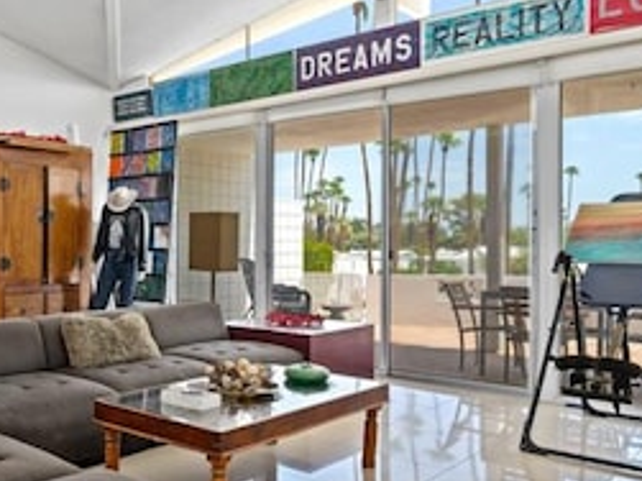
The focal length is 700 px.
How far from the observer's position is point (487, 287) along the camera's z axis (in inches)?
230

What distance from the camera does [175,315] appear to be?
4.46m

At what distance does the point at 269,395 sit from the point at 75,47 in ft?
16.2

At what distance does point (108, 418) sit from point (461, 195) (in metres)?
3.81

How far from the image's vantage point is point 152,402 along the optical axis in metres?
2.90

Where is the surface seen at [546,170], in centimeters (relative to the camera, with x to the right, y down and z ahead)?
(147, -48, 541)

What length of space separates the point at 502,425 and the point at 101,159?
4.93m

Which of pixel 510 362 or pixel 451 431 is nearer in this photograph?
pixel 451 431

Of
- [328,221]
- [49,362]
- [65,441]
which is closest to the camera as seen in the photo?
[65,441]

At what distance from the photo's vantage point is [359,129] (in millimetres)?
6564

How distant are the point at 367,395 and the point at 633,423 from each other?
7.45 feet

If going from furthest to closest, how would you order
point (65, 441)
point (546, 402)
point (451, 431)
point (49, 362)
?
point (546, 402), point (451, 431), point (49, 362), point (65, 441)

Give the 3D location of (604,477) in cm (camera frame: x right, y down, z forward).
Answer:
(126, 111, 367)

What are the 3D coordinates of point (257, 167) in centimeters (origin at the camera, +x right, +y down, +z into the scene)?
(-66, -70, 678)

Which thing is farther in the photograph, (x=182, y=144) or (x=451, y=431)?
(x=182, y=144)

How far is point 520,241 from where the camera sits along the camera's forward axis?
557 centimetres

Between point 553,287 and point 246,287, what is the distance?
2.88 metres

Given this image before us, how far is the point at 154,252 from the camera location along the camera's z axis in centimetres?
713

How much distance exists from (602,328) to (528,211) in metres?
0.97

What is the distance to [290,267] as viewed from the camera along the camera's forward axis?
6799 mm

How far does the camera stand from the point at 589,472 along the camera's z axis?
3739 mm

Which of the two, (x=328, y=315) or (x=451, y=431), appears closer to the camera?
(x=451, y=431)

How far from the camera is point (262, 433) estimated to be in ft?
8.83
